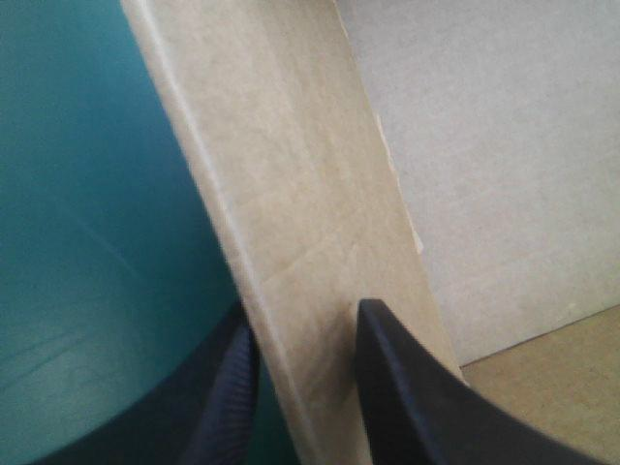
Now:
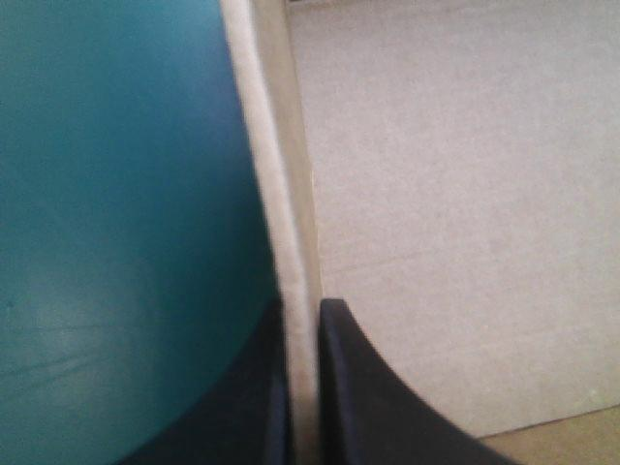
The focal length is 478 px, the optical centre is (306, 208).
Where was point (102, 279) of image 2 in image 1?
[109, 258]
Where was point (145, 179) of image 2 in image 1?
[135, 174]
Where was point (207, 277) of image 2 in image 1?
[193, 247]
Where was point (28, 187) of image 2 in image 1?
[43, 191]
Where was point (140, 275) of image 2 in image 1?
[139, 251]
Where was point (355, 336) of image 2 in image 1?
on the gripper
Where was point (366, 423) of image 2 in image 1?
on the gripper
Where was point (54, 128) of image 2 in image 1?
[60, 142]
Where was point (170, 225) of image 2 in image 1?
[159, 208]
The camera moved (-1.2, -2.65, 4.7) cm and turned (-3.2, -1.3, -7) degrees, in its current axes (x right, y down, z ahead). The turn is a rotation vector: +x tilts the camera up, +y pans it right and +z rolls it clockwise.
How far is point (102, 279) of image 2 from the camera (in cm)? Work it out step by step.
Match in image 1: (109, 258)
Lens distortion: small
With the camera's turn undone = (109, 258) rotated by (3.2, 1.3, 7) degrees = (119, 207)
Disparity in y = 207 - 279 = -72 px
Pixels from centre = 207 - 208 = -1 px
Depth = (focal length * move down - pixels from centre * move ahead) / disparity = (478 * (-2.65) - (-1) * 4.7) / (-72) = (-1266.7 - (-4.7)) / (-72) = -1262 / (-72) = 17.5 cm
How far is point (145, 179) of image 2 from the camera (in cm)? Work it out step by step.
Match in image 1: (135, 174)
Lens distortion: small
With the camera's turn undone = (135, 174) rotated by (3.2, 1.3, 7) degrees = (153, 127)
Disparity in y = 127 - 179 = -52 px
Pixels from centre = 127 - 208 = -81 px
Depth = (focal length * move down - pixels from centre * move ahead) / disparity = (478 * (-2.65) - (-81) * 4.7) / (-52) = (-1266.7 - (-380.7)) / (-52) = -886 / (-52) = 17.0 cm
